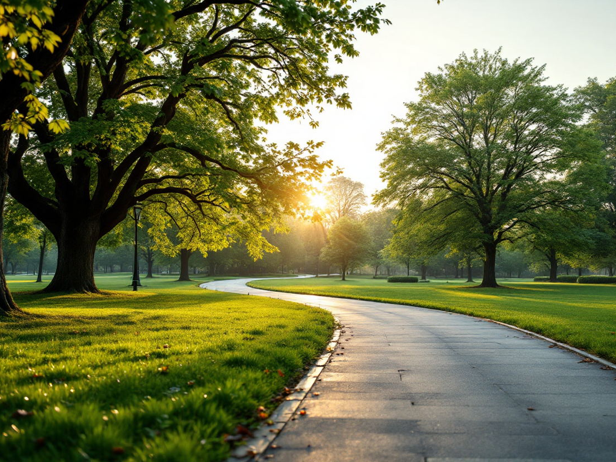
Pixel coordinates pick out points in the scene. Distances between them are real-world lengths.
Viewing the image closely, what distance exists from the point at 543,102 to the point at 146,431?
3336 centimetres

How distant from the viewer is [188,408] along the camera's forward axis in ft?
10.8

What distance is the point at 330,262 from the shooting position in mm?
54241

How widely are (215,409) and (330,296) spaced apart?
18613 millimetres

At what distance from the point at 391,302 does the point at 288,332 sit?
10440mm

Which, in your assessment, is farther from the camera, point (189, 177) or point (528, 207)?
point (528, 207)

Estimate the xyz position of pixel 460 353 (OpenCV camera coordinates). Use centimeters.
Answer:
(276, 223, 653)

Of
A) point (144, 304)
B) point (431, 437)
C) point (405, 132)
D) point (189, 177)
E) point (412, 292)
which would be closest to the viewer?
point (431, 437)

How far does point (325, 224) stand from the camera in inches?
2804

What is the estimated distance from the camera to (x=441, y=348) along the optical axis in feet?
23.0

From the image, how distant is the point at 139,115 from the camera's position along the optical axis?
1279 centimetres

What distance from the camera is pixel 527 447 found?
117 inches

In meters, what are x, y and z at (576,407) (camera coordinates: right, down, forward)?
(2.92, 1.92, 3.91)

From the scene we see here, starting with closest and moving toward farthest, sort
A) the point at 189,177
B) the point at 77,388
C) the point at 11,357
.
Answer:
the point at 77,388 → the point at 11,357 → the point at 189,177

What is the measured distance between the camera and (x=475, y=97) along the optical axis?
31286 millimetres

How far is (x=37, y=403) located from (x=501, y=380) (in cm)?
537

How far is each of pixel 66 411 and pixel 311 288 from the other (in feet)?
85.6

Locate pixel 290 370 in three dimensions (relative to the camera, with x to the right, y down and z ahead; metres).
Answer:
(-0.25, 2.01, 5.23)

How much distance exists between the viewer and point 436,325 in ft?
32.6

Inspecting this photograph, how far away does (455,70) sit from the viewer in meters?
31.8

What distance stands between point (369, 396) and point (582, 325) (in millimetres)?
8043

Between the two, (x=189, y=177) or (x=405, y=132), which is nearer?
(x=189, y=177)

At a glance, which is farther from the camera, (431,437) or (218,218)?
(218,218)
